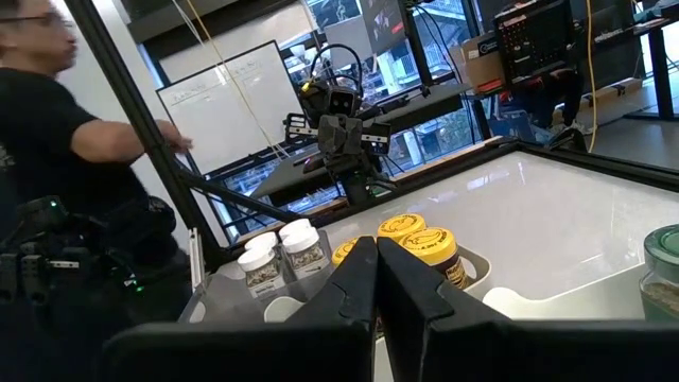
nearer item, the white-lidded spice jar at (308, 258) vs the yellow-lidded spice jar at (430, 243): The yellow-lidded spice jar
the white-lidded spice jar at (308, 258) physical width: 0.04m
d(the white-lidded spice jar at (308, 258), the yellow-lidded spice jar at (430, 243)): 0.19m
